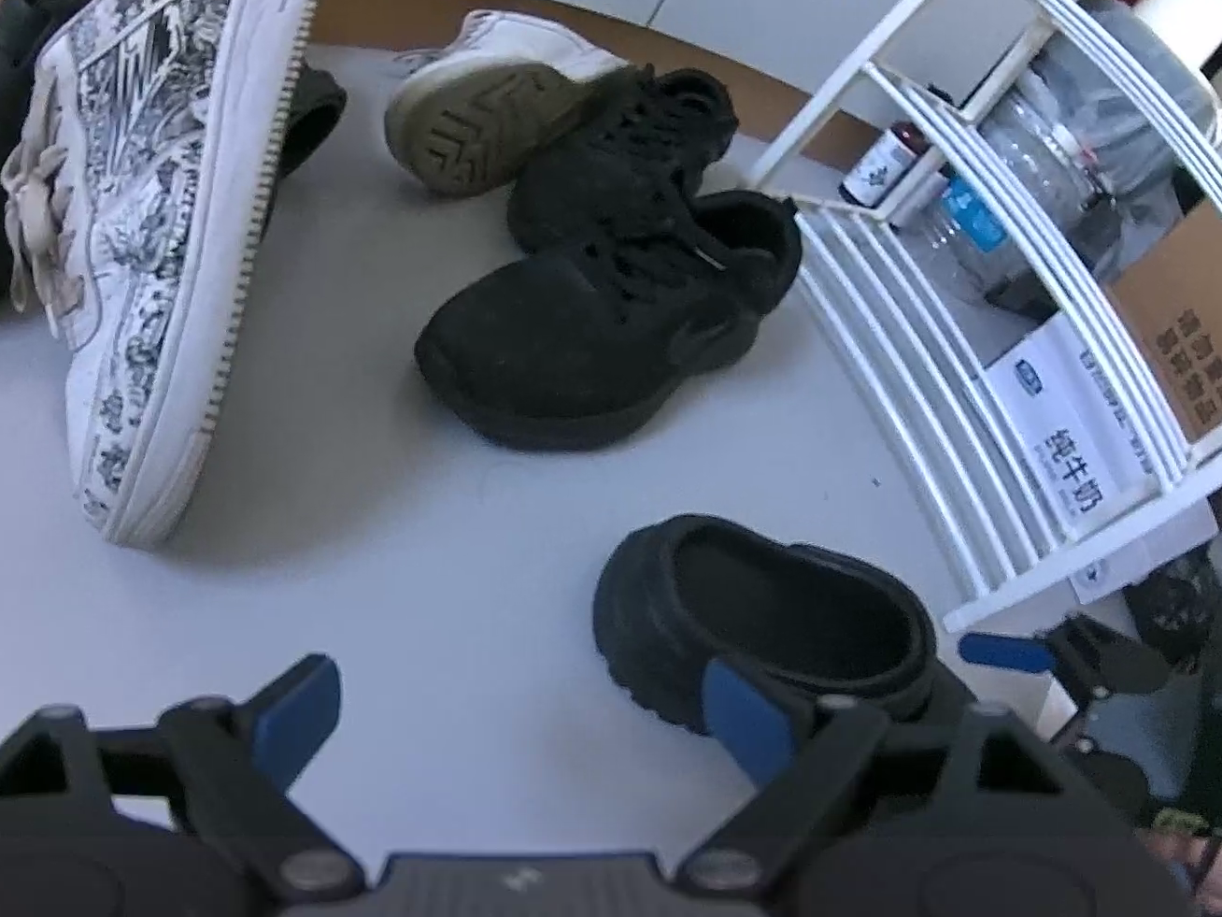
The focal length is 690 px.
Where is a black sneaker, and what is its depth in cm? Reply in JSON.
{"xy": [561, 350], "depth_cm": 35.8}
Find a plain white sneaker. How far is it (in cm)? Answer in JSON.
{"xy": [514, 80], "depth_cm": 40.1}
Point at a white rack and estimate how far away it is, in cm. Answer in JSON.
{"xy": [971, 494], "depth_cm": 48.6}
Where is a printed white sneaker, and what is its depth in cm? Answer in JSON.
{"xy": [140, 173], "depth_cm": 21.4}
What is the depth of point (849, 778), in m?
0.073
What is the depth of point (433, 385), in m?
0.356
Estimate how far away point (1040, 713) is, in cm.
46.0
